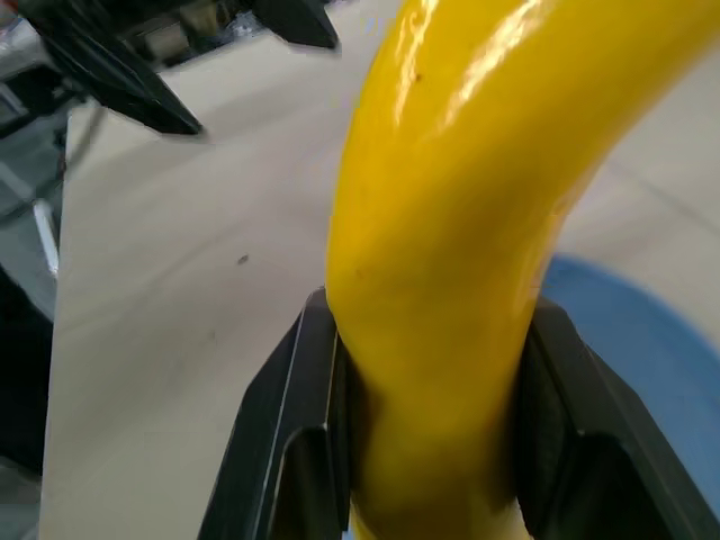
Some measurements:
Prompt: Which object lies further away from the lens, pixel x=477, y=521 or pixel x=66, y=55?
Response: Pixel x=66, y=55.

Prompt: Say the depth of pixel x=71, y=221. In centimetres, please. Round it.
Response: 41 centimetres.

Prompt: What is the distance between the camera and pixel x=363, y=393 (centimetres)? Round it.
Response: 6 centimetres.

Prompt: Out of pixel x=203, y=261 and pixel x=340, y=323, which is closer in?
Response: Pixel x=340, y=323.

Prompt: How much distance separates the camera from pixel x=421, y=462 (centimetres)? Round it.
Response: 6 centimetres.

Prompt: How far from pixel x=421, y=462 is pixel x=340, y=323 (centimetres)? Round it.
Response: 2 centimetres.

